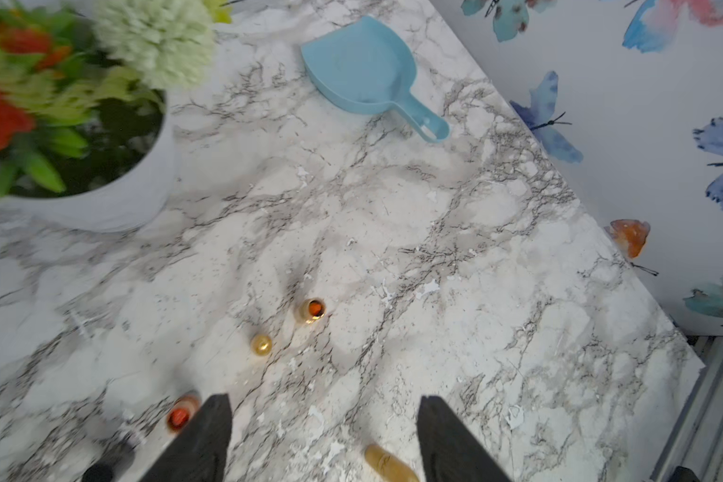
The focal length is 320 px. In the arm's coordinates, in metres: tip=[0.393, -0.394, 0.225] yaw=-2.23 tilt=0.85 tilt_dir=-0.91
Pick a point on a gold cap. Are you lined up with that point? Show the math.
Gold cap: pixel (261, 344)
Spot straight below the gripper: (258, 371)
Error right in the picture ≈ -0.001 m
Error up in the picture ≈ 0.021 m
Picture right, in the arm's axes = (cos(yaw), sin(yaw)) = (cos(-2.23), sin(-2.23)) = (-0.612, -0.790)
Picture up, in the arm's axes = (-sin(yaw), cos(yaw)) = (0.790, -0.612)
Move = error right × picture right + error up × picture up = -0.001 × (-0.612, -0.790) + 0.021 × (0.790, -0.612) = (0.017, -0.012) m
New position = tip + move = (0.393, -0.394) + (0.017, -0.012) = (0.410, -0.406) m
Distance to move = √(0.017² + (-0.012)²) = 0.021 m
Lined up (within 0.02 m)? 0.021 ≥ 0.02, so no
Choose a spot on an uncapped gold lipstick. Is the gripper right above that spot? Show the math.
Uncapped gold lipstick: pixel (311, 311)
Spot straight below the gripper: (258, 371)
Error right in the picture ≈ 0.041 m
Error up in the picture ≈ 0.047 m
Picture right, in the arm's axes = (cos(yaw), sin(yaw)) = (cos(-2.23), sin(-2.23)) = (-0.612, -0.790)
Picture up, in the arm's axes = (-sin(yaw), cos(yaw)) = (0.790, -0.612)
Move = error right × picture right + error up × picture up = 0.041 × (-0.612, -0.790) + 0.047 × (0.790, -0.612) = (0.012, -0.061) m
New position = tip + move = (0.393, -0.394) + (0.012, -0.061) = (0.405, -0.455) m
Distance to move = √(0.012² + (-0.061)²) = 0.062 m
Lined up (within 0.02 m)? 0.062 ≥ 0.02, so no
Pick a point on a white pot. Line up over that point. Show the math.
White pot: pixel (119, 201)
Spot straight below the gripper: (258, 371)
Error right in the picture ≈ -0.106 m
Error up in the picture ≈ 0.104 m
Picture right, in the arm's axes = (cos(yaw), sin(yaw)) = (cos(-2.23), sin(-2.23)) = (-0.612, -0.790)
Picture up, in the arm's axes = (-sin(yaw), cos(yaw)) = (0.790, -0.612)
Move = error right × picture right + error up × picture up = -0.106 × (-0.612, -0.790) + 0.104 × (0.790, -0.612) = (0.147, 0.020) m
New position = tip + move = (0.393, -0.394) + (0.147, 0.020) = (0.540, -0.374) m
Distance to move = √(0.147² + 0.020²) = 0.148 m
Already lined up (within 0.02 m)? 0.148 ≥ 0.02, so no
